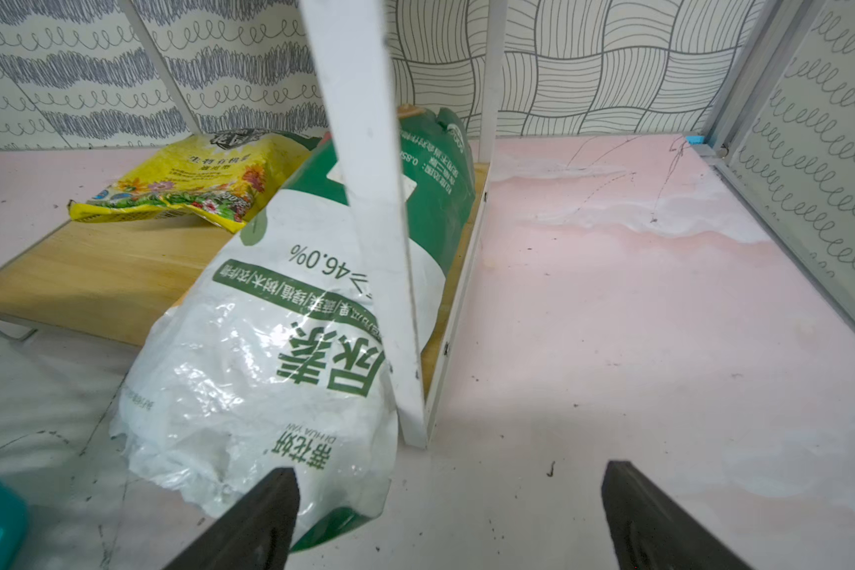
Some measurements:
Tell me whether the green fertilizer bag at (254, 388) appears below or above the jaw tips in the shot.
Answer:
above
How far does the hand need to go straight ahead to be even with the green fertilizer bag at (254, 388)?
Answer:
40 millimetres
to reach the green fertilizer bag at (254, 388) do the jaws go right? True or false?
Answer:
false
